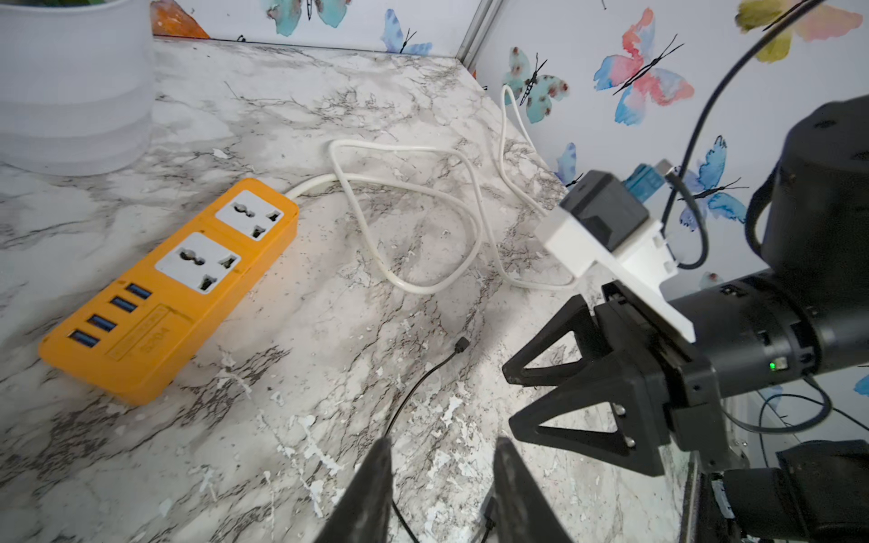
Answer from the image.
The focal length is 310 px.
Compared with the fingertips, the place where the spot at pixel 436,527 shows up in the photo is lower.
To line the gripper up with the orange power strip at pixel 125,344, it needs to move 17 cm left.
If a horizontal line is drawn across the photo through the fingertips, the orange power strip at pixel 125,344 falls above it.
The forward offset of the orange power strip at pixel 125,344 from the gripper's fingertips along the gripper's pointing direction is 7 cm.
